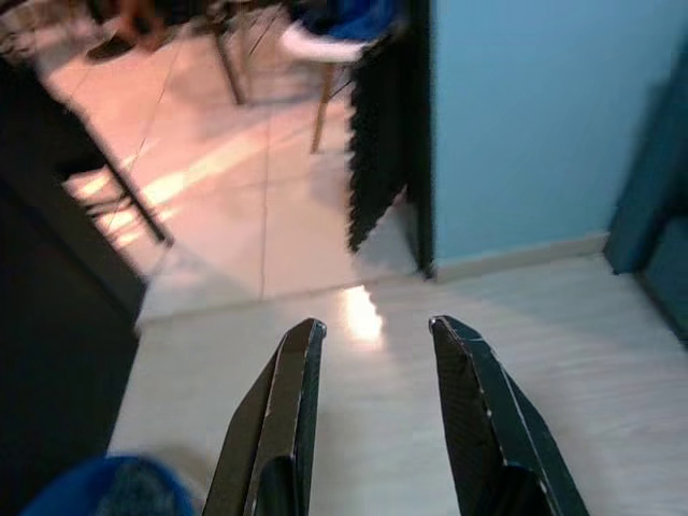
- Find the distance between the point at x=564, y=189 and the camera.
A: 585 millimetres
B: 922 millimetres
C: 2285 millimetres
D: 1451 millimetres
- B
- Tell me which of the point at x=599, y=226 and the point at x=633, y=147 sits nearer to the lens.
A: the point at x=633, y=147
B: the point at x=599, y=226
- A
- The point at x=576, y=170 is how far from the camera?
A: 1528 millimetres
B: 515 millimetres
C: 887 millimetres
- C
